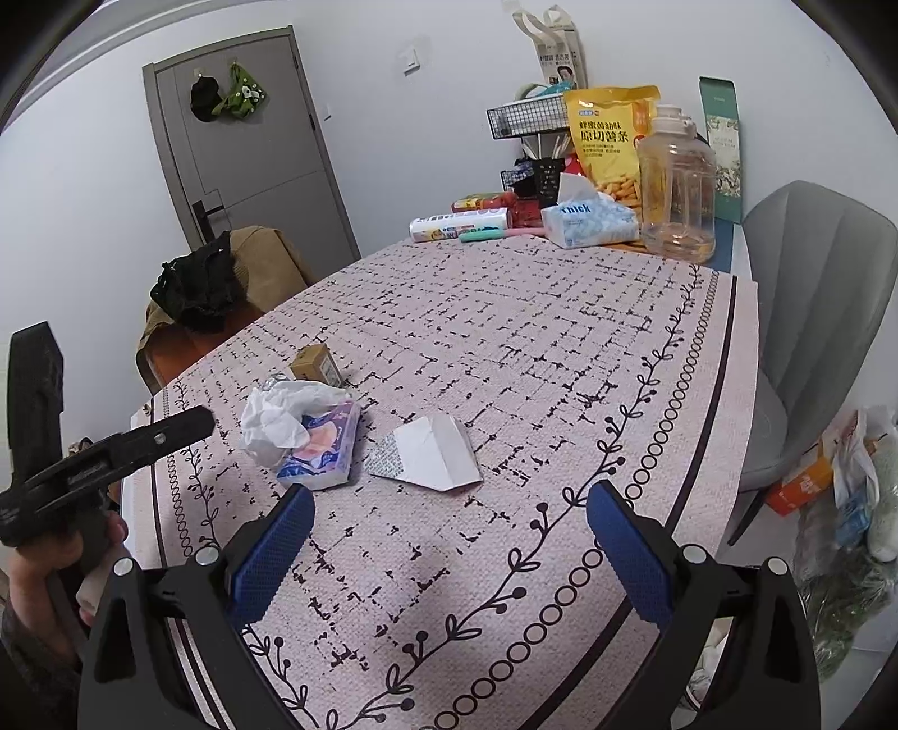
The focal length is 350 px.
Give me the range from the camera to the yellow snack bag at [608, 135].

about 46.8 centimeters

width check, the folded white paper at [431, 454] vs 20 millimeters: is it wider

yes

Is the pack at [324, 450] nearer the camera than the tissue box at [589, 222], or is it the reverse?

the pack

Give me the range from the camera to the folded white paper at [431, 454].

about 19.4 centimeters

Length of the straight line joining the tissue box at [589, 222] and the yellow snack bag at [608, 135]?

about 24.6 centimeters

